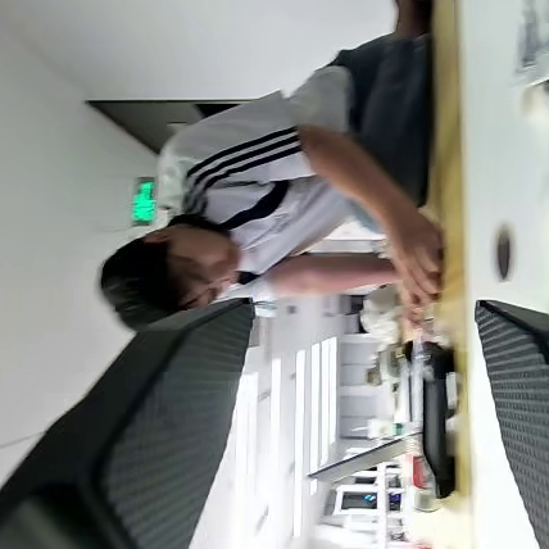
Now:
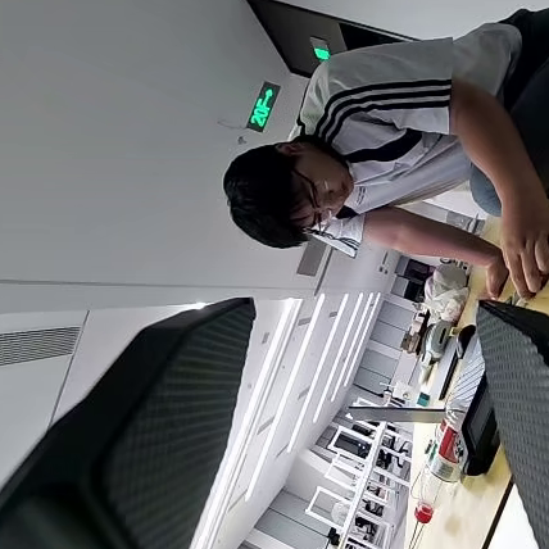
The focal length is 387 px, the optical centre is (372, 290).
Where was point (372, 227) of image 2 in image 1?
[279, 282]
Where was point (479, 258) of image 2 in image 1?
[391, 276]
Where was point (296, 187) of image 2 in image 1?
[176, 272]
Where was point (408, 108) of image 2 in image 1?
[264, 163]
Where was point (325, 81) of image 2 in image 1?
[174, 161]
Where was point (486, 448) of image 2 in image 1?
[446, 465]
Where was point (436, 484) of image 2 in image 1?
[422, 518]
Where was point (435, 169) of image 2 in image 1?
[317, 210]
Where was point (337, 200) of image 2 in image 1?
[229, 269]
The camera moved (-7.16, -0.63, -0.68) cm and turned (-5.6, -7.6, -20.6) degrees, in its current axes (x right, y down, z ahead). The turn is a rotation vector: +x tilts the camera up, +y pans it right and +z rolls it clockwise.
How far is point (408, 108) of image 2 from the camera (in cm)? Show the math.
In image 1: (264, 163)
Lens distortion: small
With the camera's turn undone = (264, 163) rotated by (5.6, 7.6, 20.6) degrees = (372, 101)
Parallax in x = 372 - 408 = -36 px
Pixels from centre = 372 - 372 = 0 px
Depth = (focal length * move right - pixels from centre * move ahead) / parallax = (387 * (-7.16) - 0 * (-0.68)) / (-36) = (-2770.92 - 0) / (-36) = -2770.92 / (-36) = 77.0 cm
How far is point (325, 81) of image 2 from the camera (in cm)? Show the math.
In image 1: (174, 161)
Lens distortion: small
With the camera's turn undone = (174, 161) rotated by (5.6, 7.6, 20.6) degrees = (290, 72)
Parallax in x = 290 - 325 = -35 px
Pixels from centre = 290 - 372 = -82 px
Depth = (focal length * move right - pixels from centre * move ahead) / parallax = (387 * (-7.16) - (-82) * (-0.68)) / (-35) = (-2770.92 - 55.76) / (-35) = -2826.68 / (-35) = 80.8 cm
